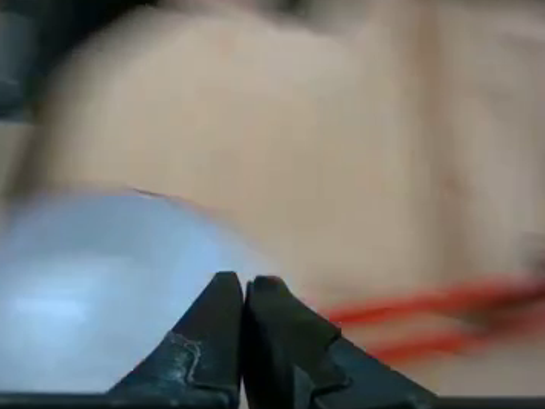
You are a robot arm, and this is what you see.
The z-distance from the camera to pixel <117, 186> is thirteen inches.
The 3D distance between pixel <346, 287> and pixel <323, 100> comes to six inches.
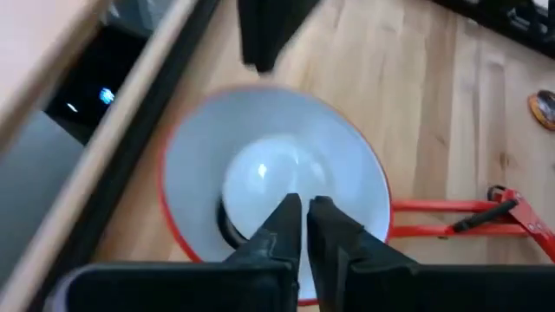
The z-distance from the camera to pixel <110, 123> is nine inches.
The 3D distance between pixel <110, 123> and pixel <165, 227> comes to four inches.
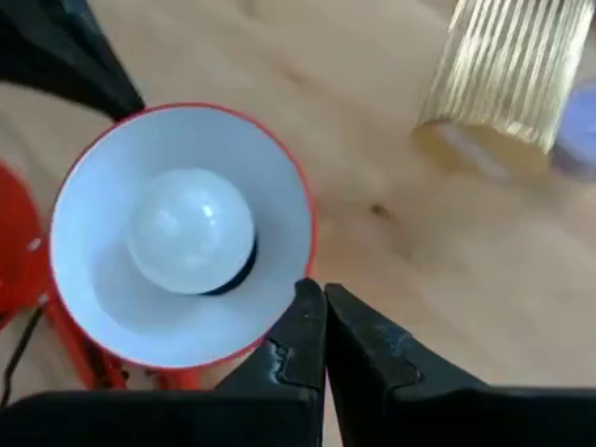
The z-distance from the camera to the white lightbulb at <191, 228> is seven inches.
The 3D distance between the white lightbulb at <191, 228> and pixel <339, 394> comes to five inches.
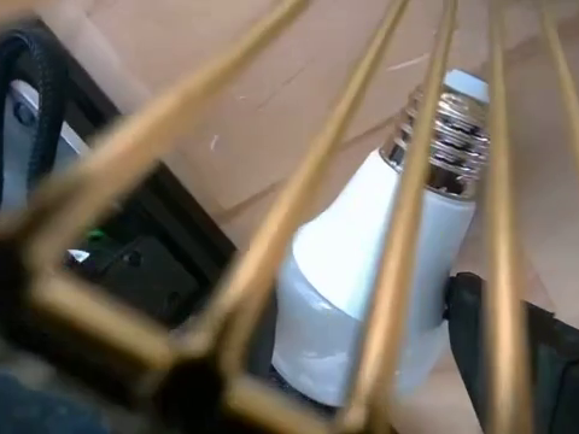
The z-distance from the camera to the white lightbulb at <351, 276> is four inches.
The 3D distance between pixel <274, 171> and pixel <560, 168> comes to three inches.
